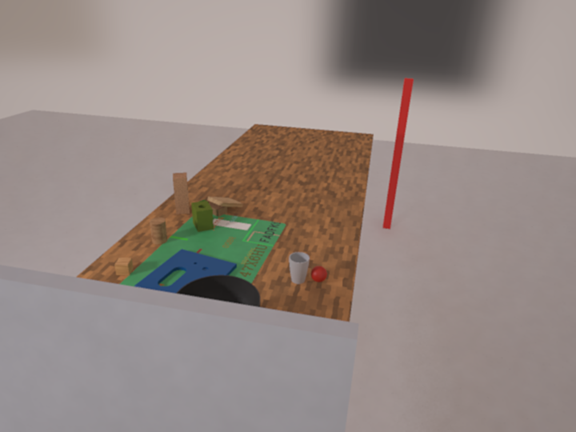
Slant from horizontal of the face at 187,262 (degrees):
0°
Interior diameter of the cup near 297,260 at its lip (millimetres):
46 millimetres
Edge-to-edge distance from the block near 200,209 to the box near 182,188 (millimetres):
67 millimetres
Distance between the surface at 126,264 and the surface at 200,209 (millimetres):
282 millimetres
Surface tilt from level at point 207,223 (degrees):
90°
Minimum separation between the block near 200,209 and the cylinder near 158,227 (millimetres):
91 millimetres
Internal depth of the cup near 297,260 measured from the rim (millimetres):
61 millimetres
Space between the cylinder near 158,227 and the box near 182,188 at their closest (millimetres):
150 millimetres
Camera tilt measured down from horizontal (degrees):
26°
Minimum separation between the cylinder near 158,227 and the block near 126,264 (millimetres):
123 millimetres
